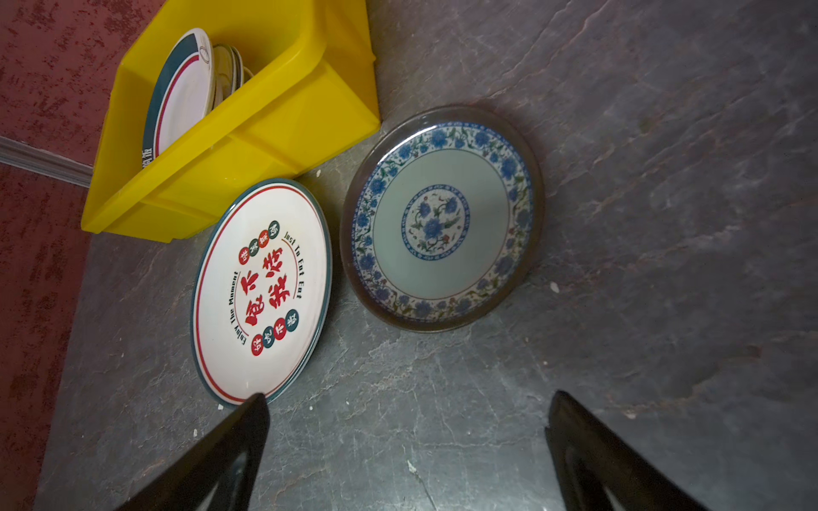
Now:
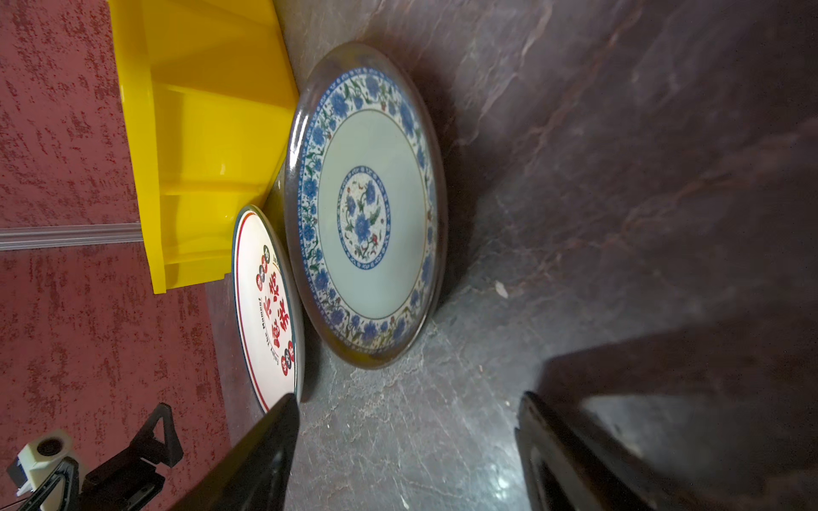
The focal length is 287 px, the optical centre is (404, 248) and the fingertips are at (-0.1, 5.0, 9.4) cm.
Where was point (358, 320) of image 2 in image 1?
[408, 299]
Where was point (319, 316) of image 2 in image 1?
[363, 290]
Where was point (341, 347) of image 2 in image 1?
[391, 317]
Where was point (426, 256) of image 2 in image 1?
[503, 257]
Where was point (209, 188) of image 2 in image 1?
[263, 148]
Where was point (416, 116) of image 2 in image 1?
[524, 169]
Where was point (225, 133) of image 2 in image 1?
[320, 113]
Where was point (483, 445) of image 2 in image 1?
[517, 396]
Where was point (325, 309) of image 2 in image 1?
[369, 286]
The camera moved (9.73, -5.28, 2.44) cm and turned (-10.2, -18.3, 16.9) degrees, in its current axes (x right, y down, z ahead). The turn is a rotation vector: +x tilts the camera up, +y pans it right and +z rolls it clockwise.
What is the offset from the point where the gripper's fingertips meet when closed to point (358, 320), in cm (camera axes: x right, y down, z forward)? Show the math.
Same point in image 1: (408, 299)
Lens distortion: small
Corrected for the turn = (408, 299) rotated by (10.2, 18.3, -16.9) degrees = (510, 232)
Disparity in x = 510 − 358 = 152 px
Pixels from centre = 510 − 404 = 106 px
Depth = (focal length × move right − pixels from centre × move ahead) / disparity = (287 × 9.73 − 106 × 2.44) / 152 = (2792.51 − 258.64) / 152 = 2533.87 / 152 = 16.7 cm
Right of the camera ≈ -2.6 cm
Down from the camera ≈ 3.9 cm
Offset = (right, down, depth) − fingertips = (-2.6, 3.9, 16.7) − (-0.1, 5.0, 9.4) = (-2.5, -1.1, 7.3) cm
Would closing now pinch that exact spot? no
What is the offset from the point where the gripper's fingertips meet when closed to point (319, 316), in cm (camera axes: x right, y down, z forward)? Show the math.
Same point in image 1: (363, 290)
Lens distortion: small
Corrected for the turn = (363, 290) rotated by (10.2, 18.3, -16.9) degrees = (461, 236)
Disparity in x = 461 − 319 = 142 px
Pixels from centre = 461 − 404 = 57 px
Depth = (focal length × move right − pixels from centre × move ahead) / disparity = (287 × 9.73 − 57 × 2.44) / 142 = (2792.51 − 139.08) / 142 = 2653.43 / 142 = 18.7 cm
Right of the camera ≈ -5.5 cm
Down from the camera ≈ 4.1 cm
Offset = (right, down, depth) − fingertips = (-5.5, 4.1, 18.7) − (-0.1, 5.0, 9.4) = (-5.4, -0.9, 9.3) cm
Would closing now pinch that exact spot? no
